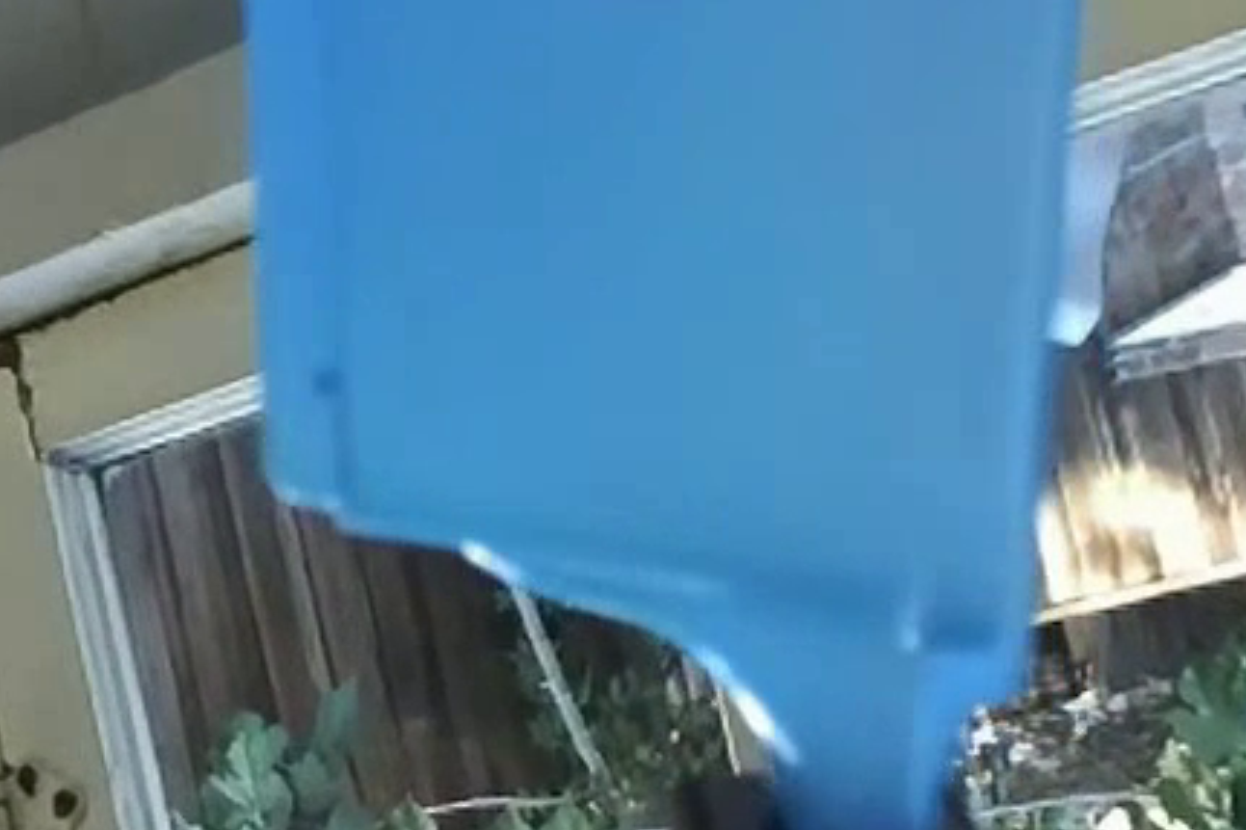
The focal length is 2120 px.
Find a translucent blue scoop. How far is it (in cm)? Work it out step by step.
Pixel: (666, 120)
Edges: (264, 387), (1047, 387)
Apparent size = 1047 - 264 = 783 px
Actual size ≈ 5.4 cm
Depth = focal length × actual size / apparent size = 2120 × 5.4 / 783 = 14.6 cm
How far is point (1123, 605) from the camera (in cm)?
66.3
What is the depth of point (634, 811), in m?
0.732
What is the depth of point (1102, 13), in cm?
62.4
